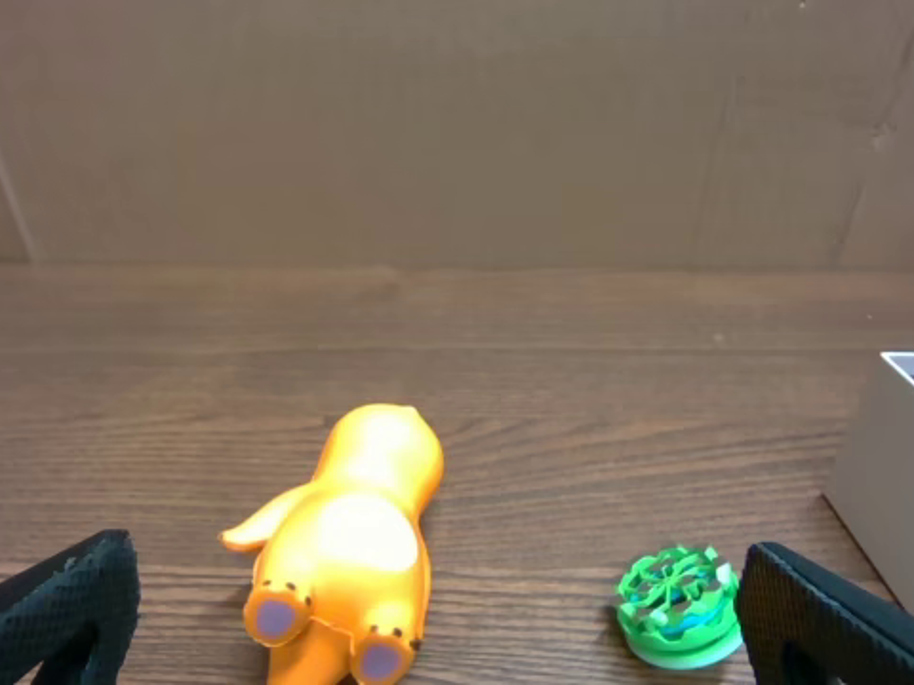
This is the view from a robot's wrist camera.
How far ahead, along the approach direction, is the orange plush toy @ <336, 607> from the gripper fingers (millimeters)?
78 millimeters
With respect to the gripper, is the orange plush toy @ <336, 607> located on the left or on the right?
left
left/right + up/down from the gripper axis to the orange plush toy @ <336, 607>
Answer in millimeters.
left by 36 millimeters, down by 100 millimeters
